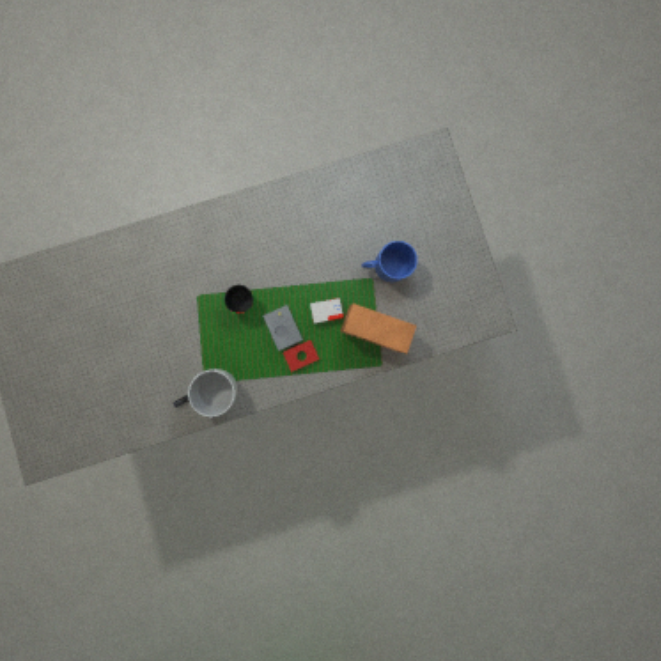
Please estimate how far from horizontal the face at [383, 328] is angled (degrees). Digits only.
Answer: 0
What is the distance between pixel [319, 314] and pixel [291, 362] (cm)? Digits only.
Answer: 12.8
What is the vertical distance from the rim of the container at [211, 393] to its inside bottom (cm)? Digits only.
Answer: 7.9
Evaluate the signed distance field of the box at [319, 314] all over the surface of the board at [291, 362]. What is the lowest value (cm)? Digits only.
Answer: 3.8
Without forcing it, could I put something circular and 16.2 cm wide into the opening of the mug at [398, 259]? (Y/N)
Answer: N
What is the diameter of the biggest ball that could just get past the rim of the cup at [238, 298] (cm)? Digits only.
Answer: 6.1
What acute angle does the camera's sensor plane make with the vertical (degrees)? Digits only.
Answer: 87
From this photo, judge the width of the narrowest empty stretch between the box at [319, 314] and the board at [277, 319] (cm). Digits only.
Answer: 3.9
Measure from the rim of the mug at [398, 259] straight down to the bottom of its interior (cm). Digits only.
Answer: 8.0
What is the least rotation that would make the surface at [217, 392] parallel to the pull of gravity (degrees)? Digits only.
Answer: 90
